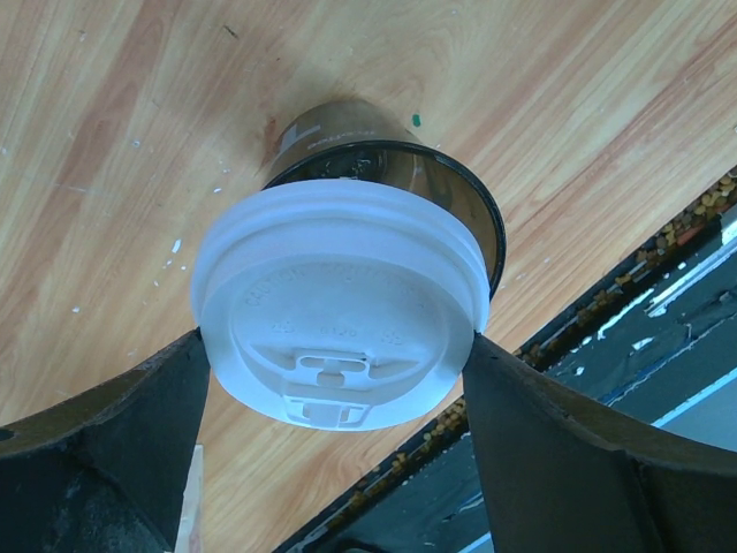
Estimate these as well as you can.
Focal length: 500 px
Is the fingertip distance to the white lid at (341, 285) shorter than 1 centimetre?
Nope.
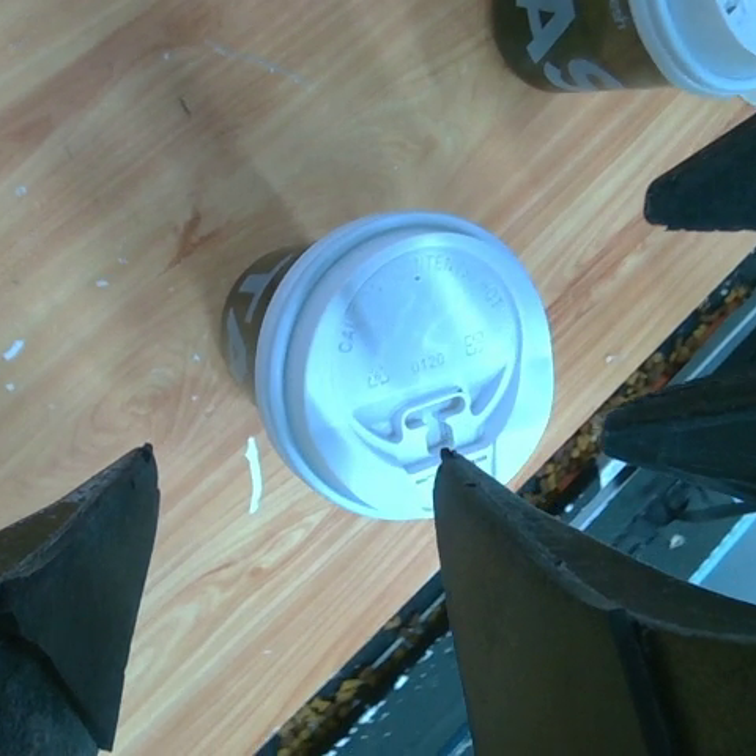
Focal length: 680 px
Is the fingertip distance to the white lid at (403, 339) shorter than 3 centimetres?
Nope.
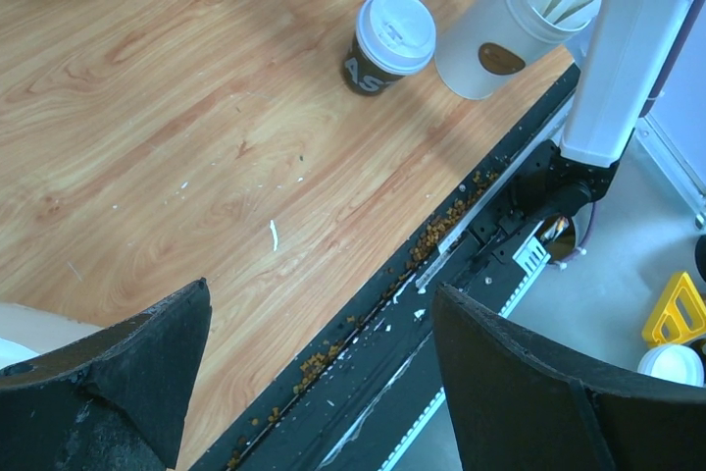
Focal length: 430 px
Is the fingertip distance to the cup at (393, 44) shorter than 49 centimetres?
Yep.
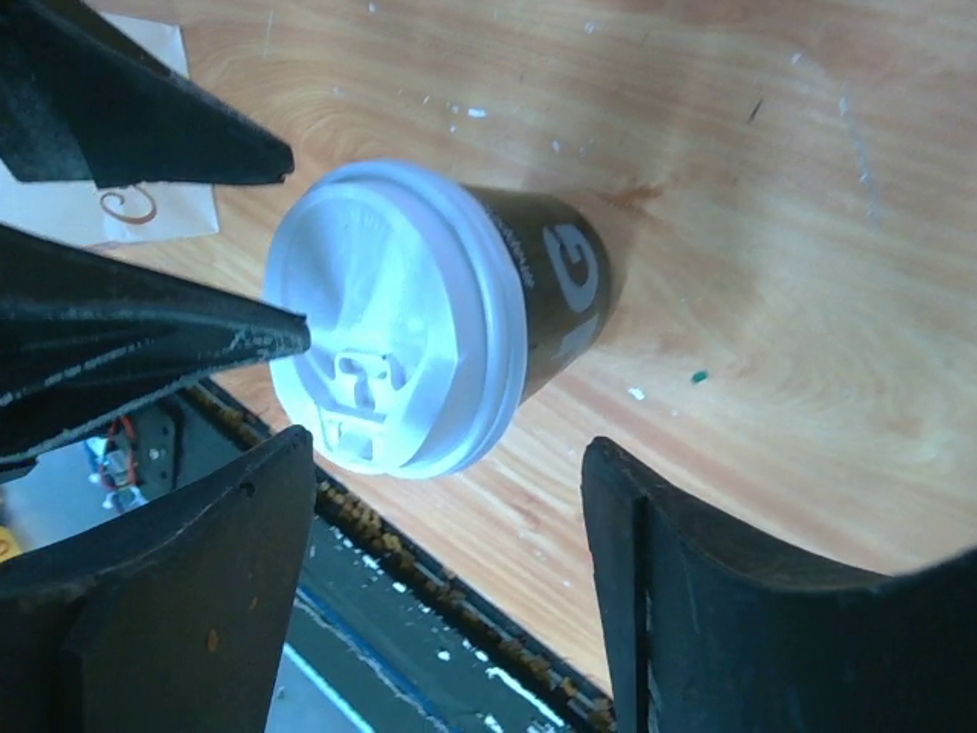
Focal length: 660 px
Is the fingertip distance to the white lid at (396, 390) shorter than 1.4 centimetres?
Nope.
